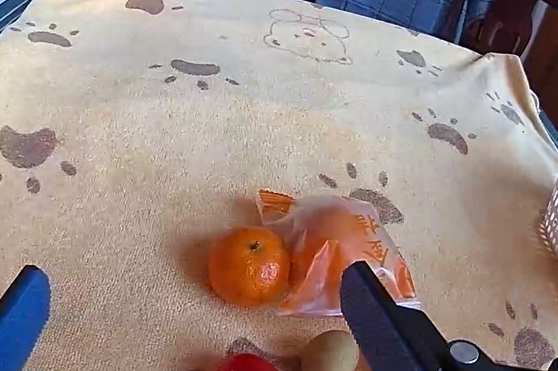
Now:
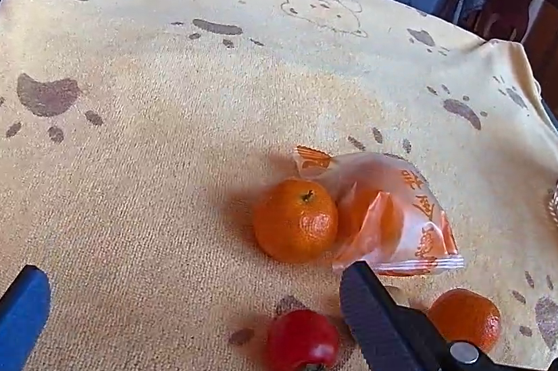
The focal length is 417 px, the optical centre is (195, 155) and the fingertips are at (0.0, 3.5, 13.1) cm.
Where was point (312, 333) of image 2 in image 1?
out of view
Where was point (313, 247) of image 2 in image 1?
[261, 294]
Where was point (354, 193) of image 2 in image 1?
[305, 240]
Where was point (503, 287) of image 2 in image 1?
[478, 321]
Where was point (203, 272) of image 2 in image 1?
[160, 315]
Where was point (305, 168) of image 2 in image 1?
[264, 213]
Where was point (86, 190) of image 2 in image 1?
[57, 239]
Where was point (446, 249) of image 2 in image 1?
[401, 292]
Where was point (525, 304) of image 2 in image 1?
[503, 337]
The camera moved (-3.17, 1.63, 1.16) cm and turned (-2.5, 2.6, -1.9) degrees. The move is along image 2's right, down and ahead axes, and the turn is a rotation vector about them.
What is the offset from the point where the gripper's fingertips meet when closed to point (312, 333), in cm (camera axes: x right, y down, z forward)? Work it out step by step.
Same point in image 1: out of view, so can't triangulate
Estimated depth ≈ 14.4 cm
Right of the camera ≈ 4.5 cm
Down from the camera ≈ 6.8 cm
From the fingertips = (right, down, depth) - fingertips = (4.5, 6.8, 14.4) - (0.0, 3.5, 13.1) = (4.5, 3.3, 1.3) cm
Would closing now pinch that exact spot? no
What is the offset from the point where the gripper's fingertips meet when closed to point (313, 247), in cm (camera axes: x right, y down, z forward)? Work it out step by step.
Same point in image 1: (261, 294)
Lens distortion: small
Corrected for the turn = (261, 294) rotated by (2.5, -2.6, 1.9) degrees = (237, 275)
Disparity in x = 237 - 313 = -76 px
Pixels from centre = 237 - 195 = 42 px
Depth = (focal length · move right - pixels from centre · move ahead) / disparity = (417 · (-3.17) - 42 · 1.16) / (-76) = (-1321.89 - 48.72) / (-76) = -1370.61 / (-76) = 18.0 cm
Right of the camera ≈ 5.4 cm
Down from the camera ≈ 4.2 cm
From the fingertips = (right, down, depth) - fingertips = (5.4, 4.2, 18.0) - (0.0, 3.5, 13.1) = (5.4, 0.7, 4.9) cm
Would closing now pinch that exact spot? no
